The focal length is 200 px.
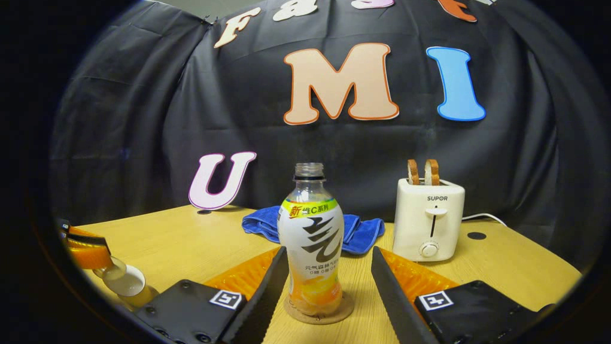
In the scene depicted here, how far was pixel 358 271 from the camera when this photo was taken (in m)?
0.307

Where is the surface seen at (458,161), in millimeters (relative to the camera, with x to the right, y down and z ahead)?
(459, -36, 445)

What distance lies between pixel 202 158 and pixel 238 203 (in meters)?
0.317

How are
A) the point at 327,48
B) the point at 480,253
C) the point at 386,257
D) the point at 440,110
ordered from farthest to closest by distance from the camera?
the point at 327,48 → the point at 440,110 → the point at 480,253 → the point at 386,257

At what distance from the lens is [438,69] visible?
419mm

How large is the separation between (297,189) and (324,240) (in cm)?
5.9

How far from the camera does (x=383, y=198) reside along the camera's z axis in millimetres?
572

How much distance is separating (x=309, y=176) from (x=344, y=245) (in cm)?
29.0

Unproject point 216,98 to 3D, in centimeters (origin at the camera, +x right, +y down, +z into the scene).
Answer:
(-47.5, -41.8, 84.5)

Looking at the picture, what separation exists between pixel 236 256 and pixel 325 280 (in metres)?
0.269

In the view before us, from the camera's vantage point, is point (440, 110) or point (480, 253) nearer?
point (480, 253)

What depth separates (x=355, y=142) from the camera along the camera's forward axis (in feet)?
1.912

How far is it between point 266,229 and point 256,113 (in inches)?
20.62

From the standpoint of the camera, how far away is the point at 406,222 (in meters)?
0.307

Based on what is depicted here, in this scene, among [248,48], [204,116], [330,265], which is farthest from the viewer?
[204,116]

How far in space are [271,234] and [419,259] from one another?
360 millimetres

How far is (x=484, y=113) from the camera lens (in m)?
0.374

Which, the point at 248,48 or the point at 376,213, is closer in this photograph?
the point at 376,213

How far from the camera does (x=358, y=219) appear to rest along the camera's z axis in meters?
0.504

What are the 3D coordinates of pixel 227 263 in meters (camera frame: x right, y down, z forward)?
(-0.169, 0.210, 0.330)

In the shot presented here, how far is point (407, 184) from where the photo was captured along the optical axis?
36.0cm

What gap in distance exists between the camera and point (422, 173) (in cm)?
51.3

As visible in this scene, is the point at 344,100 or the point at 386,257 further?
the point at 344,100
